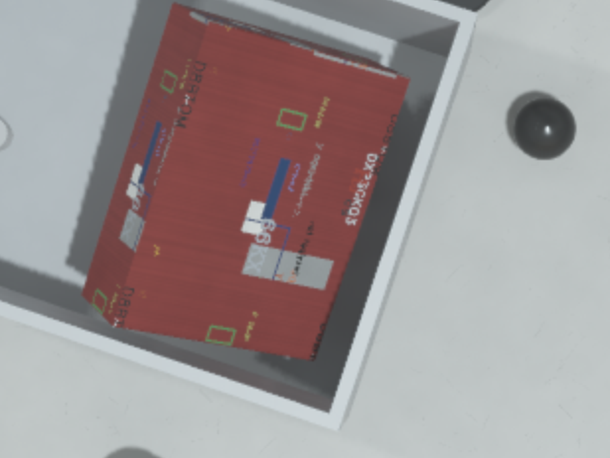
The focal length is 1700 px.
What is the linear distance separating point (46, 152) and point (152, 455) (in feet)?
0.826

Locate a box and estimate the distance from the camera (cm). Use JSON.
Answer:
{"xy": [241, 186], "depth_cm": 118.5}

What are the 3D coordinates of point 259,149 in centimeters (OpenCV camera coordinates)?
(-3.2, -5.6, 118.2)

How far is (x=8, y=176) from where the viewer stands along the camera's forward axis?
134.5 cm

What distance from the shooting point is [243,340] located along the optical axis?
1225mm

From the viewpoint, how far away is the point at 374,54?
133.1 centimetres

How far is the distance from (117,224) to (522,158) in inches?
13.00

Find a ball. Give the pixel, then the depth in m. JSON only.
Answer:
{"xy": [543, 129], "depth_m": 1.274}

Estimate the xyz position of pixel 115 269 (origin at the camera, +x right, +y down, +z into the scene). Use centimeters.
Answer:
(-13.2, 2.8, 118.5)

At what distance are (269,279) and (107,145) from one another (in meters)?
0.206

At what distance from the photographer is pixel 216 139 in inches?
45.85

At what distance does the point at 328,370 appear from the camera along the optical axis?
1.320m

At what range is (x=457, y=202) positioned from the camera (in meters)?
1.324

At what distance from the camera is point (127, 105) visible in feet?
4.403

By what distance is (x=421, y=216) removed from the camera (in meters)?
1.325
